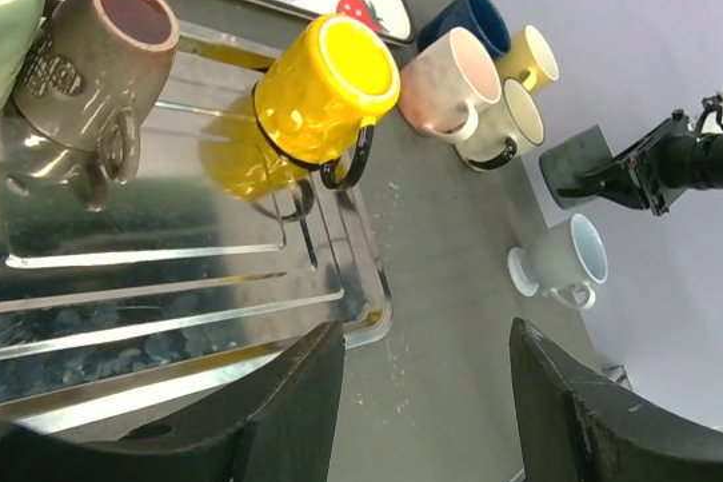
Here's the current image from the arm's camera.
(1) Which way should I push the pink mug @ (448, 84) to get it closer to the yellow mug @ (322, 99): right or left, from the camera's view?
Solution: left
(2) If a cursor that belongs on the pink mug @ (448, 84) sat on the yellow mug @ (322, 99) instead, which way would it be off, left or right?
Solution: left
